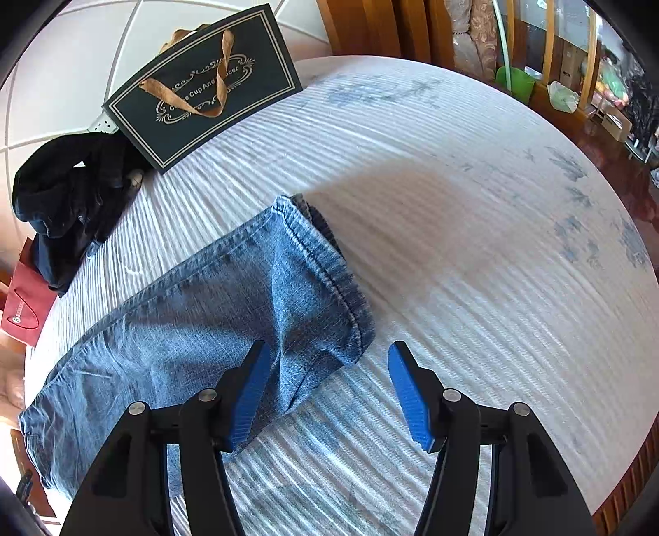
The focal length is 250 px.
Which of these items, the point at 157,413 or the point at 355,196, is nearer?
the point at 157,413

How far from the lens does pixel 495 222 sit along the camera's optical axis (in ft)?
0.502

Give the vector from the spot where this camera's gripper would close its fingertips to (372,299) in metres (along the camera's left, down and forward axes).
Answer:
(-0.027, -0.025, 0.027)

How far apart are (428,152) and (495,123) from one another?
0.382 ft

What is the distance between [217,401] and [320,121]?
0.981ft

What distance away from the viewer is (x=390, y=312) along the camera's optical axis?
0.149 metres

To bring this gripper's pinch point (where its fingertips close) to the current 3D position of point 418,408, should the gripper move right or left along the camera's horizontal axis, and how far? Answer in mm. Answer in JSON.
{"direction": "right", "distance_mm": 29}

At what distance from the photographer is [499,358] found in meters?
0.117

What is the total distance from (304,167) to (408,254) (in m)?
0.136

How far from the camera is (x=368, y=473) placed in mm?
114

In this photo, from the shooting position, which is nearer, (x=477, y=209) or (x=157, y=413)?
(x=157, y=413)

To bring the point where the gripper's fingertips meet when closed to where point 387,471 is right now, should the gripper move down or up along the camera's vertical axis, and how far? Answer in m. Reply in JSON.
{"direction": "down", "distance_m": 0.072}

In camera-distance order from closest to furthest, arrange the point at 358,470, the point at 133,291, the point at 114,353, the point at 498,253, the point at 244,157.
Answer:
the point at 358,470 → the point at 498,253 → the point at 114,353 → the point at 133,291 → the point at 244,157

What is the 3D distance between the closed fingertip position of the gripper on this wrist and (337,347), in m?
0.007

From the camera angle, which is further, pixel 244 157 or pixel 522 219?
pixel 244 157

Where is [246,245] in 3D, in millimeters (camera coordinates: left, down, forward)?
(65, -28, 198)

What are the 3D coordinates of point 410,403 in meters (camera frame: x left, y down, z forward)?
(-0.030, 0.045, 0.082)

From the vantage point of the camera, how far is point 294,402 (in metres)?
0.137

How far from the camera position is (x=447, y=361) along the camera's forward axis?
0.420 ft

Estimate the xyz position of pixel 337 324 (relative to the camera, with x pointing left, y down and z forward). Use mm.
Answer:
(-6, 24, 137)

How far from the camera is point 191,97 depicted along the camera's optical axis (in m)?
0.250

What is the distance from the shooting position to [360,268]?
0.167m

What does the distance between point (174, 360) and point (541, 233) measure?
0.295 meters

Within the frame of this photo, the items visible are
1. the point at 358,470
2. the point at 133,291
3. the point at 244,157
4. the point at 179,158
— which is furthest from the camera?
the point at 179,158

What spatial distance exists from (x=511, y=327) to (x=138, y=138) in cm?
46.9

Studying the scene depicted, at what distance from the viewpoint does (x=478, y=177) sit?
17.4 centimetres
